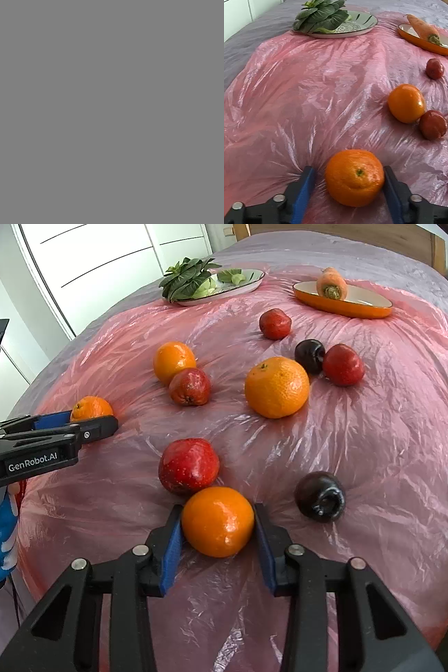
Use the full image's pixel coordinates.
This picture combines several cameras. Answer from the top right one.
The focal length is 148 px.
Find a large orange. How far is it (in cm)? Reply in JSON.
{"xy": [354, 180], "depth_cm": 8.8}
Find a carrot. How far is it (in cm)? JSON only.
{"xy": [428, 38], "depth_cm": 24.9}
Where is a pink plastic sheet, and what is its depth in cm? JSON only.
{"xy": [297, 103], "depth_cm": 14.2}
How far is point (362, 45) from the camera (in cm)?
21.4
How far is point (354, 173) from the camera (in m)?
0.089
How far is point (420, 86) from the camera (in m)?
0.176
